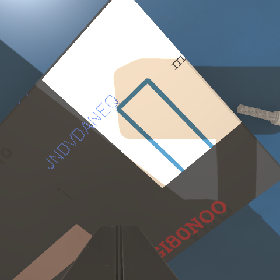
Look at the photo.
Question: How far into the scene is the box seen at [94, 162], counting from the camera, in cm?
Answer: Approximately 11.5 cm.

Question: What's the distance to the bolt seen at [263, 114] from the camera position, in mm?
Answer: It's about 131 mm away.

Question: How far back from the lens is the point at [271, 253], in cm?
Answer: I'd say 17.1 cm.

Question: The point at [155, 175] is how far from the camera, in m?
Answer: Somewhere near 0.120 m.

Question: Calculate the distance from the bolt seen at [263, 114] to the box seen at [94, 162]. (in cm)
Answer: The distance is about 7.9 cm.

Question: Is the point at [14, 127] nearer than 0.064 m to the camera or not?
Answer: no

